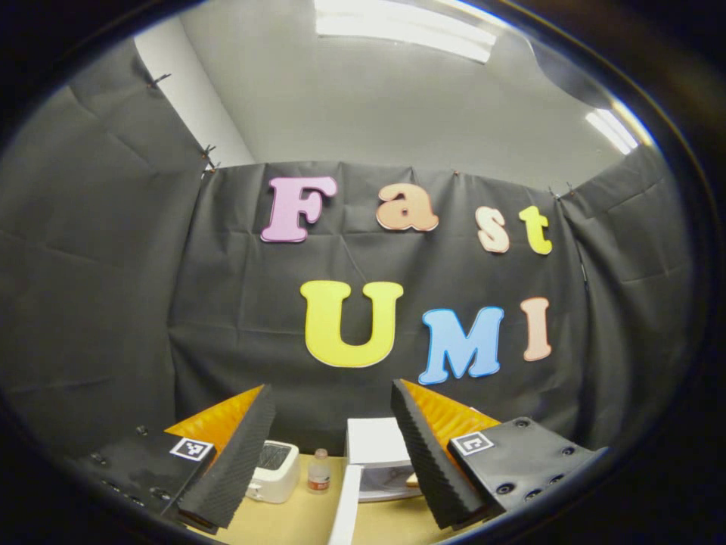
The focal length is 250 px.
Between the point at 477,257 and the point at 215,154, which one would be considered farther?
the point at 215,154

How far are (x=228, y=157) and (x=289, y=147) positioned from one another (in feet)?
2.511

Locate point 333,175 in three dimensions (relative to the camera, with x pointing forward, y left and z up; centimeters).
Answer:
(102.7, 12.2, 50.4)

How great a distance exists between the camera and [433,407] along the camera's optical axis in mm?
109

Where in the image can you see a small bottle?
(319,469)

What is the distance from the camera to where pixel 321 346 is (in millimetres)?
743

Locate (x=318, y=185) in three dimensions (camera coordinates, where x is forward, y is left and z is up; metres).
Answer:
(0.995, 0.186, 0.437)

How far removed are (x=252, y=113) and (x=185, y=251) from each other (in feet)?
6.569

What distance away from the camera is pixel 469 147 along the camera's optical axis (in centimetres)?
210.9

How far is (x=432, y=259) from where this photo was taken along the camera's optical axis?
0.924 m

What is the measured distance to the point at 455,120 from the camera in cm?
176.9

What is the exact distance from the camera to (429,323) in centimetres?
83.1

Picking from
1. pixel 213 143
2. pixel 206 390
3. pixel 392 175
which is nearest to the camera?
pixel 206 390

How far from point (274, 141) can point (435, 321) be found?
266.4 centimetres

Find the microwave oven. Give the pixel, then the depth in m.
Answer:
(375, 454), 0.419 m

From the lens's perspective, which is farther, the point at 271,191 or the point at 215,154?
the point at 215,154

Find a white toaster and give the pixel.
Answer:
[275,469]

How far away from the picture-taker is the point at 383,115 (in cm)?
185.3

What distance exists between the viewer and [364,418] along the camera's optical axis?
686 mm

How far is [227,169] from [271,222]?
48.7 centimetres
